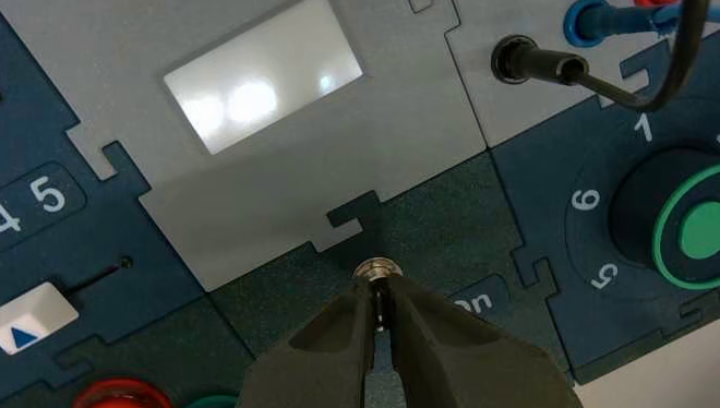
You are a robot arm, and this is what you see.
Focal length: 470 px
Which is farther out, pixel (453, 336) or the top switch at (376, 272)?
Answer: The top switch at (376, 272).
How much is the distance from the top switch at (376, 272) to pixel (79, 274)? Round it. Spell it out.
Answer: Nine centimetres.
Where along the depth axis is pixel (338, 363), counting from the camera? Round it. Spell it out.
Answer: Eight centimetres.
how far between pixel (136, 301) and pixel (206, 134)
Round it. Spell it out.
Answer: Six centimetres.
